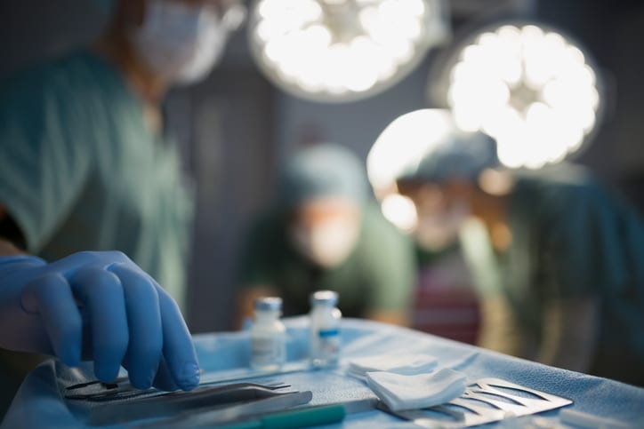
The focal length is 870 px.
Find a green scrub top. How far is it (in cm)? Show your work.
Location: (349, 279)
Endpoints: (242, 259), (414, 274)
Apparent span = √((414 − 242)² + (274 − 259)²) = 173 px
Real span ≈ 44.7 cm
Depth = focal length × real span ÷ apparent span = 870 × 44.7 ÷ 173 = 224.8 cm
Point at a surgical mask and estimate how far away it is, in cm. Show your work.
Location: (326, 241)
Endpoints: (293, 244), (358, 237)
Apparent span = √((358 − 293)² + (244 − 237)²) = 65 px
Real span ≈ 16.2 cm
Depth = focal length × real span ÷ apparent span = 870 × 16.2 ÷ 65 = 216.8 cm
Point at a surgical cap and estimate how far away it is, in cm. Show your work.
Location: (456, 158)
Endpoints: (398, 178), (495, 146)
Apparent span = √((495 − 398)² + (178 − 146)²) = 102 px
Real span ≈ 23.7 cm
Depth = focal length × real span ÷ apparent span = 870 × 23.7 ÷ 102 = 202.1 cm
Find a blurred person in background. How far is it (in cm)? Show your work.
Location: (327, 242)
Endpoints: (277, 186), (404, 324)
Apparent span = √((404 − 277)² + (324 − 186)²) = 188 px
Real span ≈ 47.9 cm
Depth = focal length × real span ÷ apparent span = 870 × 47.9 ÷ 188 = 221.7 cm
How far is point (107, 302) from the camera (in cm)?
111.7
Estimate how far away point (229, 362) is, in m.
1.301
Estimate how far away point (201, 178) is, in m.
2.806
